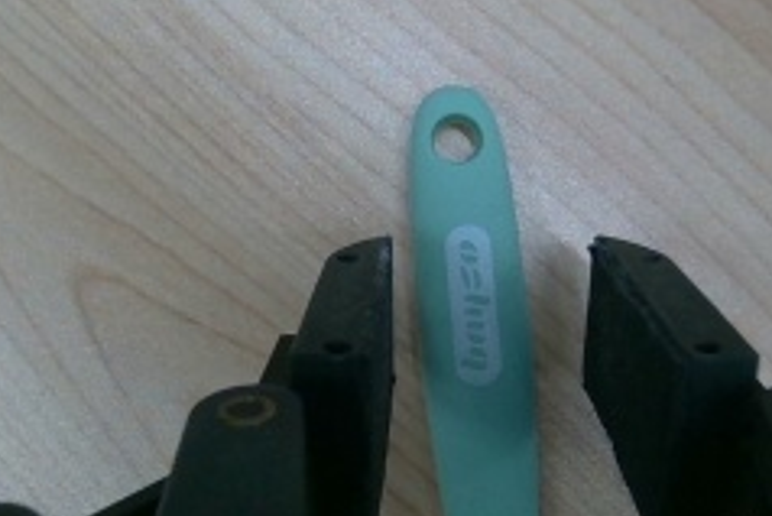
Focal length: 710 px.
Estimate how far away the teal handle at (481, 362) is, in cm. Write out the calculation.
True size ~ 1.7 cm
Edge pixels: (422, 368), (528, 358)
Apparent size = sqrt((528 - 422)**2 + (368 - 358)**2) = 106 px
Depth = focal length * true size / apparent size = 710 * 1.7 / 106 = 11.4 cm
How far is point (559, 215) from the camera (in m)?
0.118
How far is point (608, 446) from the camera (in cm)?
11.8
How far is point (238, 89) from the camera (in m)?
0.116
